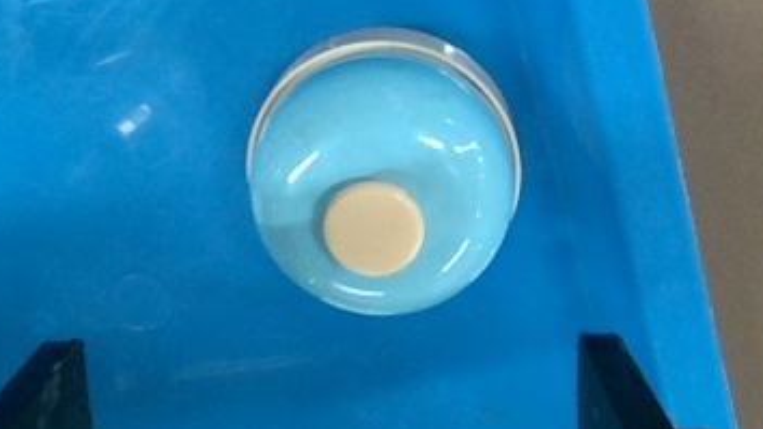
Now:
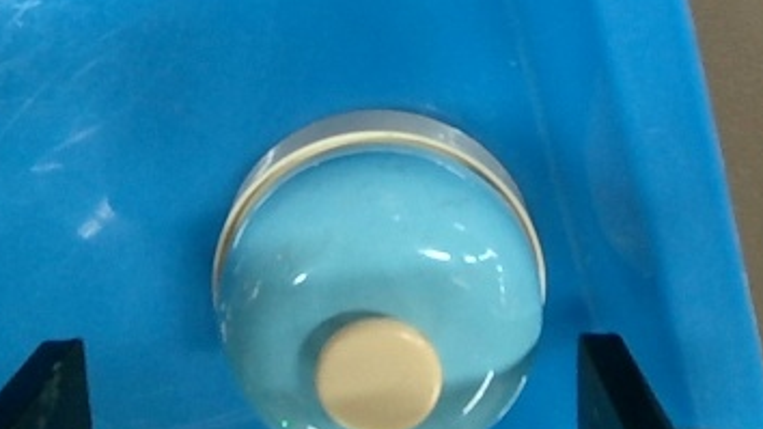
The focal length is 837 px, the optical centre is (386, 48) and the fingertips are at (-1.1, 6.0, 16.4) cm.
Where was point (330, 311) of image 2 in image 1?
[337, 177]
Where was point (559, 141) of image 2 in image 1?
[538, 66]
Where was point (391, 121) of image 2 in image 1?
[394, 35]
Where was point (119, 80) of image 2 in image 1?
out of view
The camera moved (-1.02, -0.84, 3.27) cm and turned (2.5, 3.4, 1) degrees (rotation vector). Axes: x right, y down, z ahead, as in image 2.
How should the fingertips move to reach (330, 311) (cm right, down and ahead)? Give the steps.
Match in image 1: (337, 177)
Lens distortion: small
With the camera's turn undone = (337, 177) rotated by (-2.5, -3.4, -1) degrees = (289, 217)
Shift in y = 217 − 311 = -94 px
Pixels from centre = 217 − 48 = 169 px
Depth = (focal length × move down − pixels from centre × move ahead) / shift = (837 × (-0.84) − 169 × 3.27) / (-94) = (-703.08 − 552.63) / (-94) = -1255.71 / (-94) = 13.4 cm
Right of the camera = (x − centre x) × depth / focal length = (330 − 386) × 13.4 / 837 = -0.9 cm
Down from the camera = (y − centre y) × depth / focal length = (311 − 48) × 13.4 / 837 = 4.2 cm
Offset = (right, down, depth) − fingertips = (-0.9, 4.2, 13.4) − (-1.1, 6.0, 16.4) = (0.2, -1.8, -3.0) cm
Between the fingers? no
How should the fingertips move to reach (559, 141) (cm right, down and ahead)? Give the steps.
Match in image 1: (538, 66)
Lens distortion: small
With the camera's turn undone = (538, 66) rotated by (-2.5, -3.4, -1) degrees = (488, 100)
Shift in x = 488 − 559 = -71 px
Pixels from centre = 488 − 386 = 102 px
Depth = (focal length × move right − pixels from centre × move ahead) / shift = (837 × (-1.02) − 102 × 3.27) / (-71) = (-853.74 − 333.54) / (-71) = -1187.28 / (-71) = 16.7 cm
Right of the camera = (x − centre x) × depth / focal length = (559 − 386) × 16.7 / 837 = 3.5 cm
Down from the camera = (y − centre y) × depth / focal length = (141 − 48) × 16.7 / 837 = 1.9 cm
Offset = (right, down, depth) − fingertips = (3.5, 1.9, 16.7) − (-1.1, 6.0, 16.4) = (4.6, -4.1, 0.3) cm
Between the fingers? no
